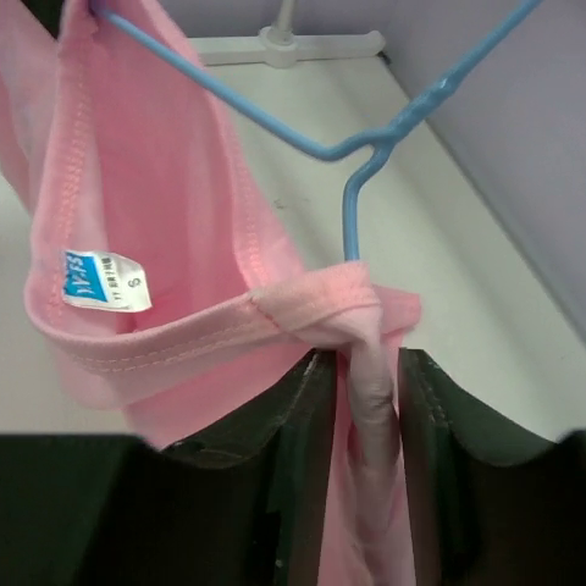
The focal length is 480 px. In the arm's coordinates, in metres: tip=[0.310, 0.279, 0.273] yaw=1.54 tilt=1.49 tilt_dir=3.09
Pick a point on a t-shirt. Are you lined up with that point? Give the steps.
T-shirt: at (150, 183)
Going straight down, the gripper lands at: (250, 523)
Offset right in the image ≈ -0.085 m
Offset up in the image ≈ 0.081 m
Image right, in the arm's axes = (cos(yaw), sin(yaw)) = (cos(1.54), sin(1.54)) = (0.031, 1.000)
Image up, in the arm's axes = (-sin(yaw), cos(yaw)) = (-1.000, 0.031)
Move = offset right × image right + offset up × image up = -0.085 × (0.031, 1.000) + 0.081 × (-1.000, 0.031) = (-0.084, -0.082) m
Target = tip + move = (0.310, 0.279) + (-0.084, -0.082) = (0.226, 0.197) m
Distance to move = √((-0.084)² + (-0.082)²) = 0.117 m
Lined up (within 0.02 m)? 0.117 ≥ 0.02, so no
